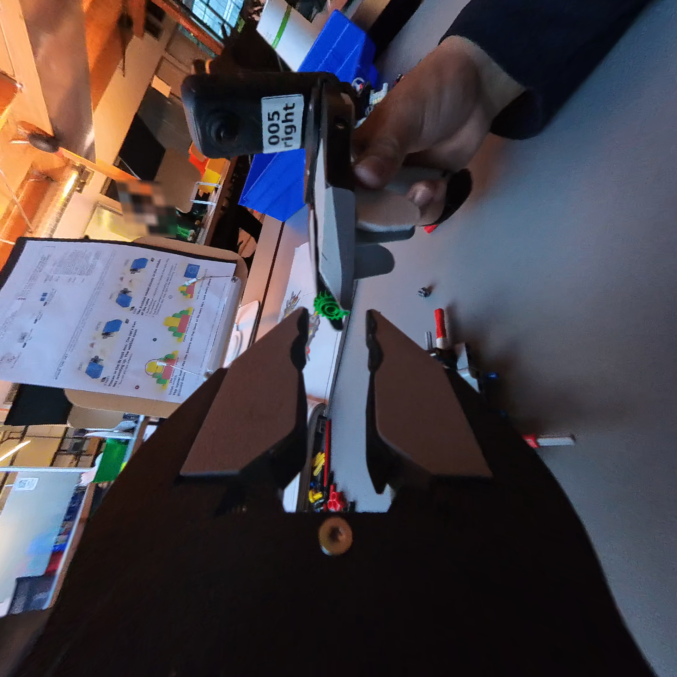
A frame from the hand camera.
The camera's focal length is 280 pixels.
please estimate depth for the point at [554, 69]
Answer in millimeters. Just the number. 184
Say whether the blue bin located at [278, 179] is located less than 400 millimeters from the camera that shot this. Yes or no? no
Is the point at [608, 336] less than 90 millimeters from the camera? Yes or no? no
depth from camera for the point at [654, 475]
Answer in millimeters. Just the number. 123
Determine the distance from the point at [24, 439] to the blue bin located at [278, 179]. Answer in millimeters. Just the number. 7207
The point at [207, 308] is how far from the point at [132, 509]? Answer in millimeters. Just the number. 531
Quick one: how much further out is the point at [207, 308] than the point at [132, 509]? Answer in millimeters. Just the number. 481
Calculate the distance from the point at [554, 69] to the point at [654, 475]. Answer in millimeters. Just the number. 241
